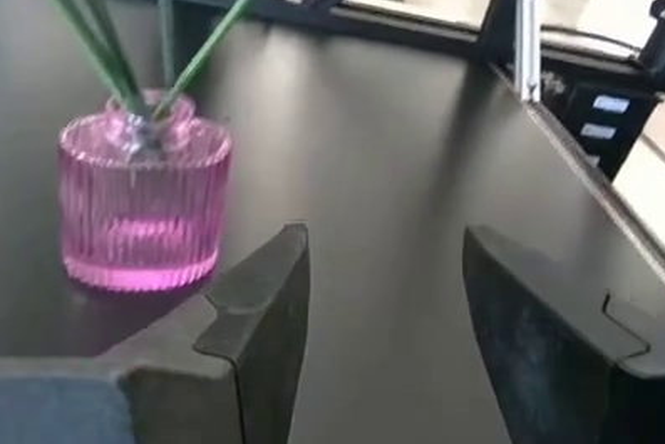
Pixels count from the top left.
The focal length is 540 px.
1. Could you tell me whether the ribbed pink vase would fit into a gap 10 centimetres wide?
Yes.
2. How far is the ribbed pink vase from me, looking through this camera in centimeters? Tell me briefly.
From the viewpoint of this photo, the ribbed pink vase is 20.8 centimetres away.
